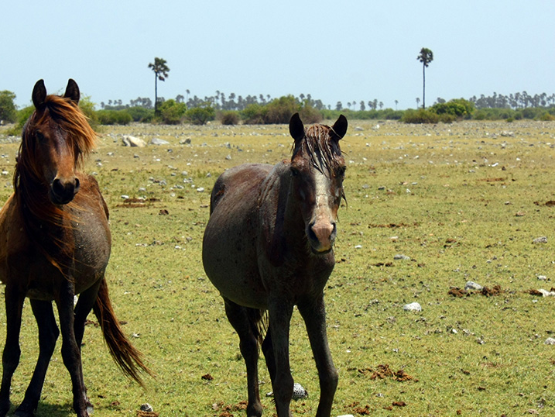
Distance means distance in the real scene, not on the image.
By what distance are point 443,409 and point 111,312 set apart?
3.02m

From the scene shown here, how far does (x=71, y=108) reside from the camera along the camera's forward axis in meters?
6.47

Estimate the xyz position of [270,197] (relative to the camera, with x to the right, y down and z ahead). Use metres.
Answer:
(-0.05, -0.08, 5.79)

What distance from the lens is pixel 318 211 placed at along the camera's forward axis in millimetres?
4927

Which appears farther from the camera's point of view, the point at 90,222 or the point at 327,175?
the point at 90,222

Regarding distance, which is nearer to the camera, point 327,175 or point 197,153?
point 327,175

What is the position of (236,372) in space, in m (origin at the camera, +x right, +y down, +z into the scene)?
(-0.39, 1.57, 7.91)

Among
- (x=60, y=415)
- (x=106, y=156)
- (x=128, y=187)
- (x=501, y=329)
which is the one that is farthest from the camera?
(x=106, y=156)

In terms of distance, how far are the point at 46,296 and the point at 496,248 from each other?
877 centimetres

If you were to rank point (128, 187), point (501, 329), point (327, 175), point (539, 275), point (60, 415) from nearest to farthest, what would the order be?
point (327, 175)
point (60, 415)
point (501, 329)
point (539, 275)
point (128, 187)

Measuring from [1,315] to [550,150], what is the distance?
2404 cm

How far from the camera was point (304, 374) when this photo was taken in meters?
7.79

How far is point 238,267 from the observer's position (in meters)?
6.13

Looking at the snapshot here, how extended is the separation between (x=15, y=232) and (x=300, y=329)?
3.83 m

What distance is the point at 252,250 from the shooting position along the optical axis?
601cm

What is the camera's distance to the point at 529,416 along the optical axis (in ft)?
21.6

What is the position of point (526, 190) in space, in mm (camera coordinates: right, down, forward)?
(6064, -440, 20480)

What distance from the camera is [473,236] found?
48.4 feet

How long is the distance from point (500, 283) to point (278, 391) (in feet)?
21.0

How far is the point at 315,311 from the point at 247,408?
4.32 ft

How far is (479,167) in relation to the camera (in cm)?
2534

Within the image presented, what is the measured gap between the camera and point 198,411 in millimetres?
6907

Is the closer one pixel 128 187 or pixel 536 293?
pixel 536 293
